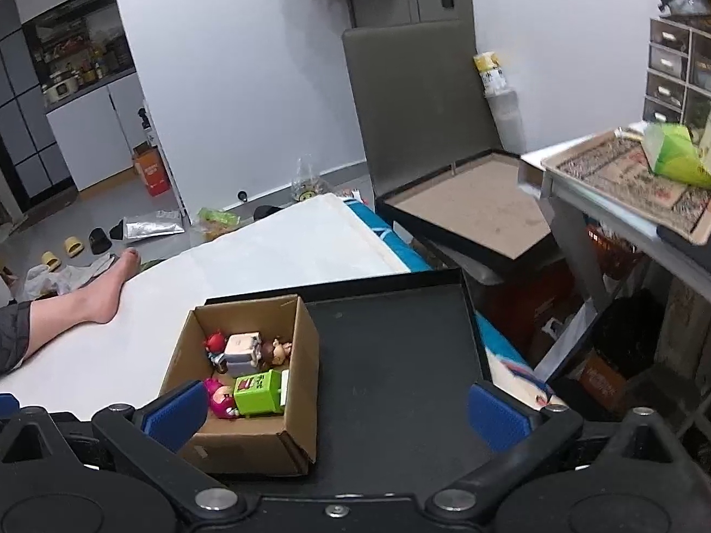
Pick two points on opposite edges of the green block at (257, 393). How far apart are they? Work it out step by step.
Real size ≈ 5.1 cm
Edge pixels: (256, 374), (260, 416)
Size in pixels = sqrt((260 - 256)^2 + (416 - 374)^2) = 42 px
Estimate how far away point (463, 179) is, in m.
0.907
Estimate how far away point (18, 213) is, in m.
2.624
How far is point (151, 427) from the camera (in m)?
0.090
